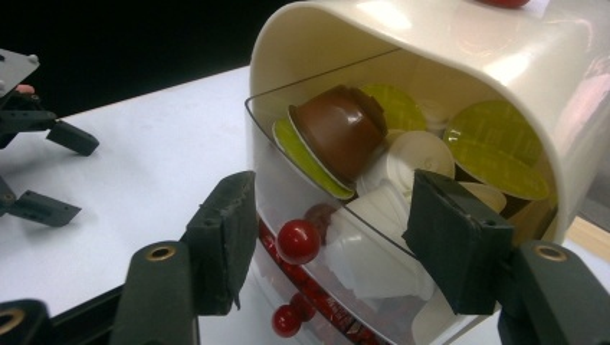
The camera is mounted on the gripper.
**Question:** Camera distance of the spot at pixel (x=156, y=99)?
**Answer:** The spot at pixel (x=156, y=99) appears at a camera distance of 423 mm.

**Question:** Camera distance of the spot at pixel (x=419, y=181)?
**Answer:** The spot at pixel (x=419, y=181) appears at a camera distance of 93 mm.

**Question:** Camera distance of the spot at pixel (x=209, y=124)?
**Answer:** The spot at pixel (x=209, y=124) appears at a camera distance of 397 mm.

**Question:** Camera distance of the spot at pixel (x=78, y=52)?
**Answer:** The spot at pixel (x=78, y=52) appears at a camera distance of 610 mm.

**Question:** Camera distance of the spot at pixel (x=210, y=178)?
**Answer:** The spot at pixel (x=210, y=178) appears at a camera distance of 328 mm.

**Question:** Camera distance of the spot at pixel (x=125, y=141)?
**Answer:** The spot at pixel (x=125, y=141) appears at a camera distance of 356 mm.

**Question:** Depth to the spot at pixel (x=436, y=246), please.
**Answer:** Looking through the camera, the spot at pixel (x=436, y=246) is about 83 mm away.

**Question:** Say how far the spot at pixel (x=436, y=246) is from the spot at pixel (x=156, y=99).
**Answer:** Going straight from the spot at pixel (x=436, y=246) to the spot at pixel (x=156, y=99) covers 431 mm.

